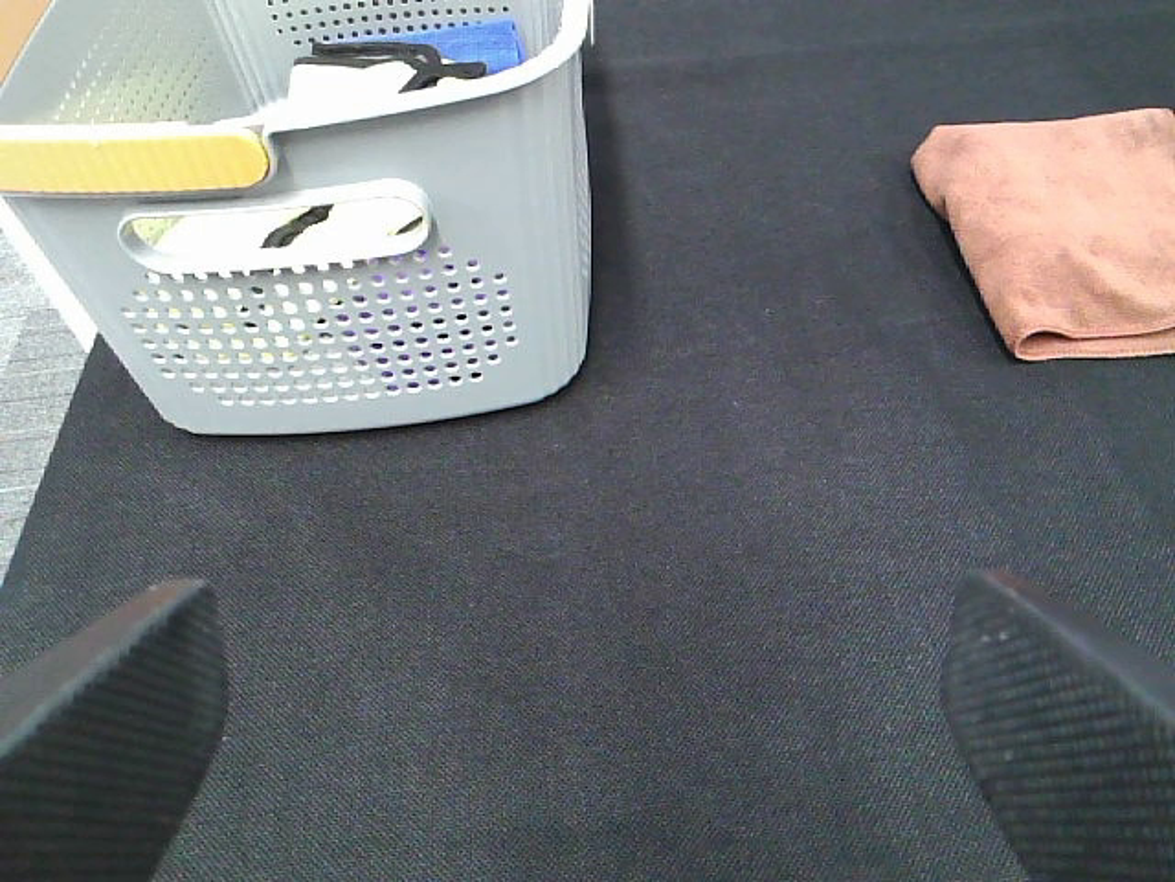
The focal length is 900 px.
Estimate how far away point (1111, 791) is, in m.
0.090
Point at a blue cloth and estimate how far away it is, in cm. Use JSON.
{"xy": [458, 41], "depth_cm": 62.6}
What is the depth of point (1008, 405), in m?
0.442
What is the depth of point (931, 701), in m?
0.352
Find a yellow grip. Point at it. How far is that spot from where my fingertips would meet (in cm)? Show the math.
Where the fingertips would meet: pixel (583, 639), depth ~ 12.1 cm
Yellow grip: pixel (138, 157), depth ~ 32.0 cm
Ahead = object depth - fingertip depth = 32.0 - 12.1 = 19.9 cm
Right of the fingertips ~ -15.6 cm
Down from the fingertips ~ -11.7 cm
Total distance = sqrt(ahead**2 + right**2 + down**2) = sqrt(19.9**2 + (-15.6)**2 + (-11.7)**2) = 27.9 cm
